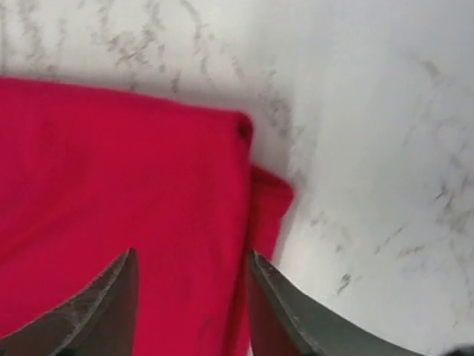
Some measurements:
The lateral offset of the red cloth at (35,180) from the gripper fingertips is eight centimetres to the left.
